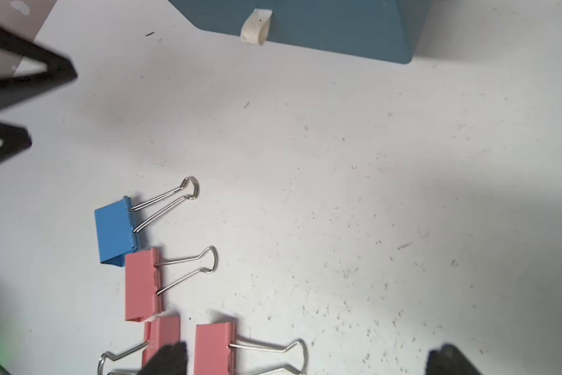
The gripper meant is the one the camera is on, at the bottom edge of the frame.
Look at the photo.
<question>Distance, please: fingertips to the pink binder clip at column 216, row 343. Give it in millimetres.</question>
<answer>195</answer>
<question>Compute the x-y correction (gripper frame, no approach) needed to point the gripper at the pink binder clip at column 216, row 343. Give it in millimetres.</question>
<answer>63 left, then 143 down</answer>
